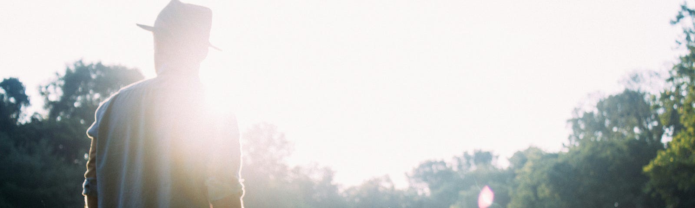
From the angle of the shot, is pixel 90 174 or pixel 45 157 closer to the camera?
pixel 90 174

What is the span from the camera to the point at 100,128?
1757mm

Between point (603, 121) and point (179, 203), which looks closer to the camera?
point (179, 203)

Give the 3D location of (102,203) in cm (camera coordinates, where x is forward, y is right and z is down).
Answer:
(168, -99, 40)

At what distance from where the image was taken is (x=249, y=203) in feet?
110

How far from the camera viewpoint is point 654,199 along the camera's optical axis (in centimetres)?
3753

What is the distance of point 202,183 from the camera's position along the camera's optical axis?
161 centimetres

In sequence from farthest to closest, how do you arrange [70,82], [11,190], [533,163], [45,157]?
[533,163]
[70,82]
[45,157]
[11,190]

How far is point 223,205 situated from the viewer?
5.17 ft

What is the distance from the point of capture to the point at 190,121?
1.64 metres

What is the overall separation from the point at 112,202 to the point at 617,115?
5721cm

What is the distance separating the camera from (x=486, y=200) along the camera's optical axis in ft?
244

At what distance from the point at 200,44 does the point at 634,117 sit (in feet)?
182

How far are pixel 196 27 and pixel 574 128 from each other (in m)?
59.7

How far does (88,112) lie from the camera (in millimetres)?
34375

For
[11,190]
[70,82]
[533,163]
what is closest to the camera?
[11,190]

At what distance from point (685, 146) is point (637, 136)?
19.7 metres

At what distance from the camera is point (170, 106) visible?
1642 millimetres

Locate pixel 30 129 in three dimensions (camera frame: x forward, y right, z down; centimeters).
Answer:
(3155, -2408, 193)

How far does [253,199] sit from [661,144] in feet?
126

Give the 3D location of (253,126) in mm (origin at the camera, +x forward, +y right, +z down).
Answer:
(46594, -10493, 2508)

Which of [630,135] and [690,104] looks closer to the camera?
[690,104]

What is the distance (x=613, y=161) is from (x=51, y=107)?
5030 cm
